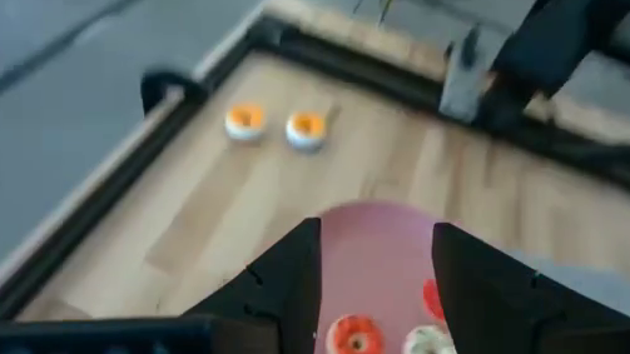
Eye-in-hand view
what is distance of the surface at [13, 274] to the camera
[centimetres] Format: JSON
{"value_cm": 34.2}
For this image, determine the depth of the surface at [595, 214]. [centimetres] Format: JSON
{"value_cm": 49.7}
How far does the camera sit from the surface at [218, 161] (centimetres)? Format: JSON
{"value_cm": 45.6}
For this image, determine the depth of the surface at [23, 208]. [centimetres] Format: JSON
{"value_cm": 131.2}
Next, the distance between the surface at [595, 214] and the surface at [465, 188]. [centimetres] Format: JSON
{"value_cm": 18.1}
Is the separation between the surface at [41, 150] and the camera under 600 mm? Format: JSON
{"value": false}
